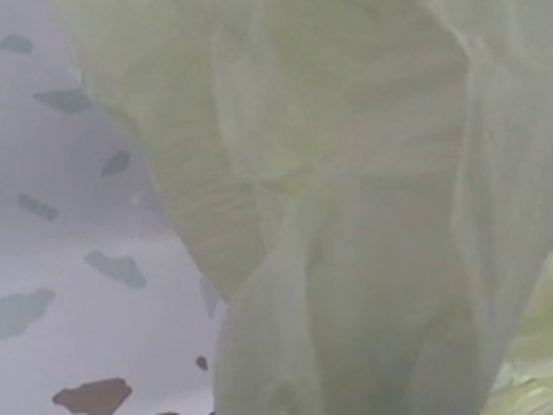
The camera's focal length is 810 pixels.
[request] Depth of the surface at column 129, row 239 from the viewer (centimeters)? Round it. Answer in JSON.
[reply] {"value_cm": 24}
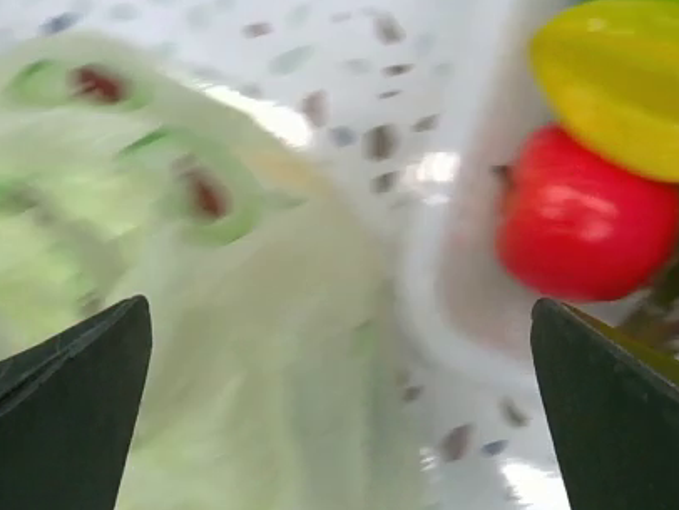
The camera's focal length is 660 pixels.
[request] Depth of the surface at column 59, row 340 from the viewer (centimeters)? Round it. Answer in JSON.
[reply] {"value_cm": 12}
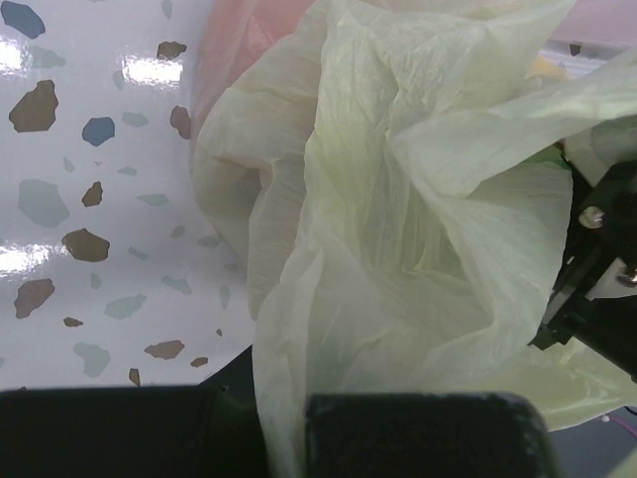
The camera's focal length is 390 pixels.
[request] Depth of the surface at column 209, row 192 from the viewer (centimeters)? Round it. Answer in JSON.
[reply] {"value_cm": 21}
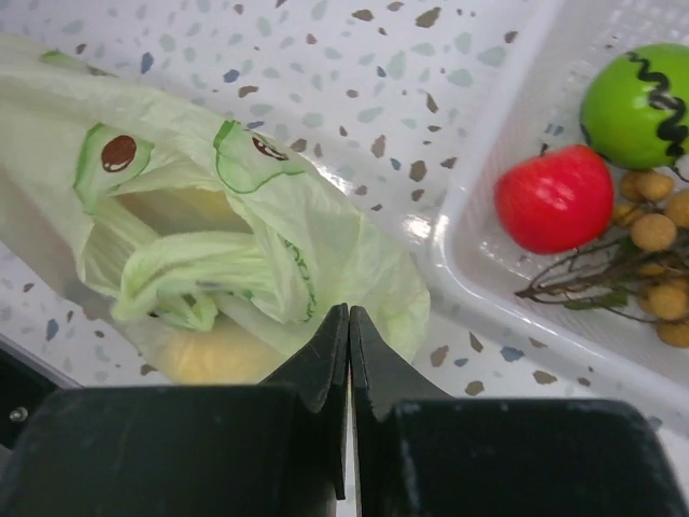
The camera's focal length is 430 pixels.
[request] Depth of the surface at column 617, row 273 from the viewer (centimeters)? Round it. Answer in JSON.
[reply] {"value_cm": 29}
